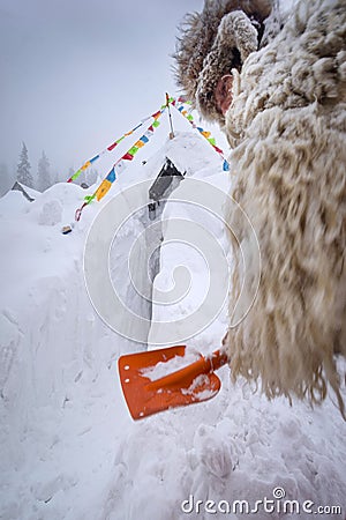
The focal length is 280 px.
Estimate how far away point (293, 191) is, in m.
0.488
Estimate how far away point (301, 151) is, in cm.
48.7
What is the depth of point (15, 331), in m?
0.992
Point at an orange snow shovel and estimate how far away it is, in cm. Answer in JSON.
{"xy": [170, 384], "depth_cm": 77.0}
